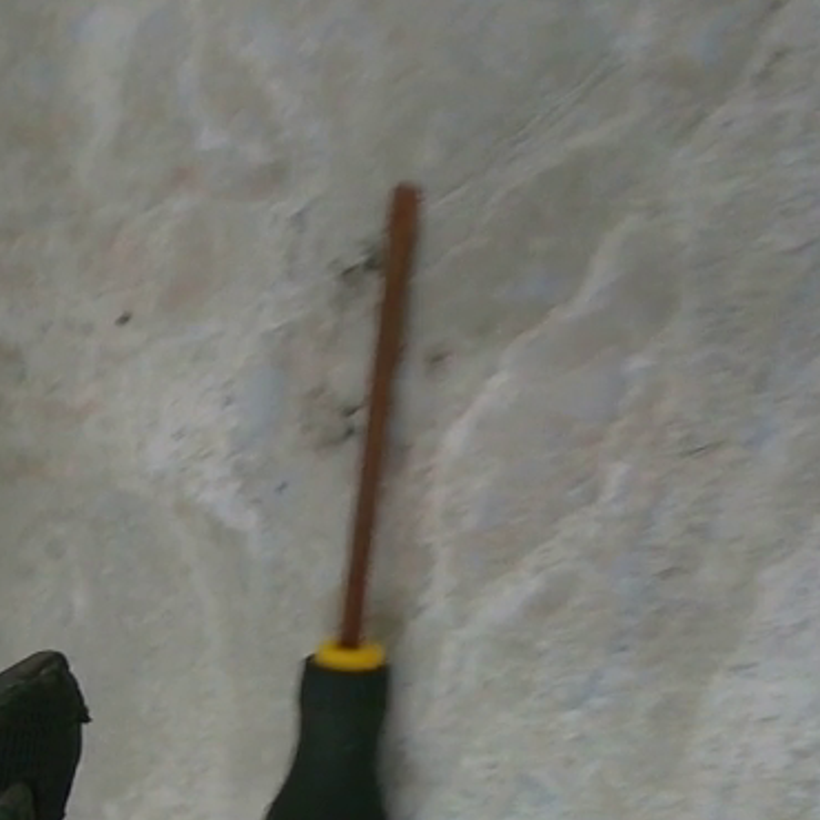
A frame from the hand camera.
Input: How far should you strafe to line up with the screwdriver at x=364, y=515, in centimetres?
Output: 2.4 centimetres to the left
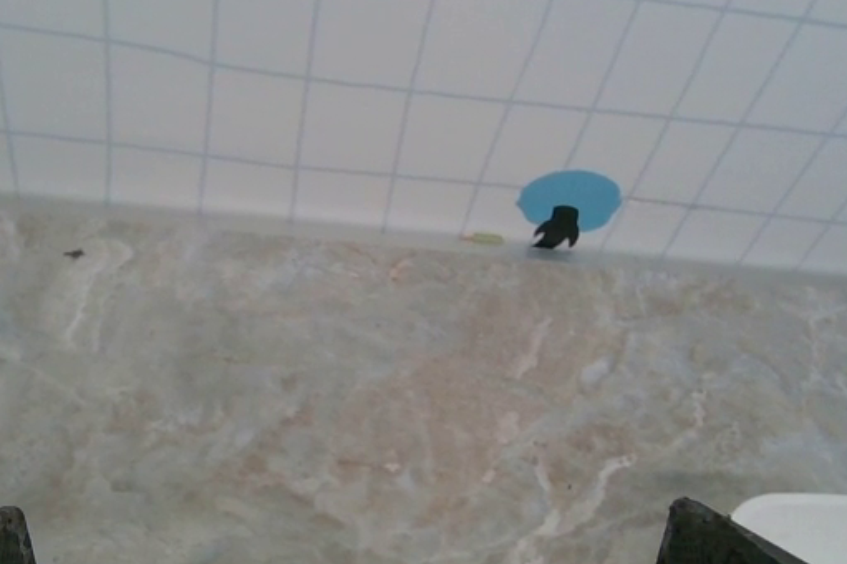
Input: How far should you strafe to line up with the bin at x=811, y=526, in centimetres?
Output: 21.9 centimetres to the right
